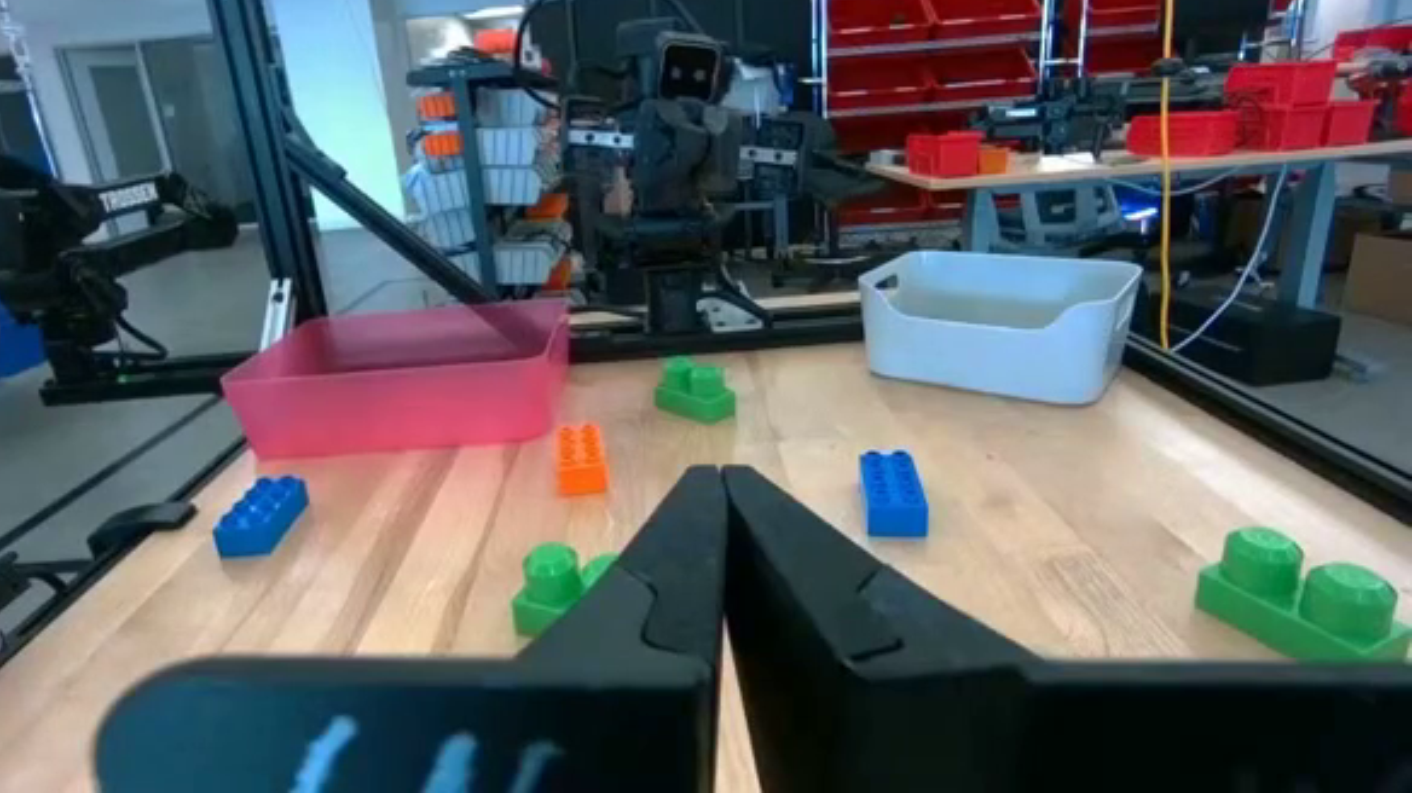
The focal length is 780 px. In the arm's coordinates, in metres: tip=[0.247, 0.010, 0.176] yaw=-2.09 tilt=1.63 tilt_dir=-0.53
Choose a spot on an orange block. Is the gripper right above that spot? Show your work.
Orange block: pixel (581, 453)
Where the gripper would land: below the image
Offset right in the image ≈ -0.065 m
Offset up in the image ≈ 0.378 m
Image right, in the arm's axes = (cos(yaw), sin(yaw)) = (cos(-2.09), sin(-2.09)) = (-0.496, -0.868)
Image up, in the arm's axes = (-sin(yaw), cos(yaw)) = (0.868, -0.496)
Move = offset right × image right + offset up × image up = -0.065 × (-0.496, -0.868) + 0.378 × (0.868, -0.496) = (0.360, -0.131) m
Goal = tip + move = (0.247, 0.010) + (0.360, -0.131) = (0.607, -0.121) m
Length of the move = √(0.360² + (-0.131)²) = 0.383 m
Lined up (within 0.02 m)? 0.383 ≥ 0.02, so no
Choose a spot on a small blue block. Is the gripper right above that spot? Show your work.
Small blue block: pixel (888, 470)
Where the gripper would land: below the image
Offset right in the image ≈ 0.120 m
Offset up in the image ≈ 0.320 m
Image right, in the arm's axes = (cos(yaw), sin(yaw)) = (cos(-2.09), sin(-2.09)) = (-0.496, -0.868)
Image up, in the arm's axes = (-sin(yaw), cos(yaw)) = (0.868, -0.496)
Move = offset right × image right + offset up × image up = 0.120 × (-0.496, -0.868) + 0.320 × (0.868, -0.496) = (0.218, -0.263) m
Goal = tip + move = (0.247, 0.010) + (0.218, -0.263) = (0.465, -0.253) m
Length of the move = √(0.218² + (-0.263)²) = 0.342 m
Lined up (within 0.02 m)? 0.342 ≥ 0.02, so no
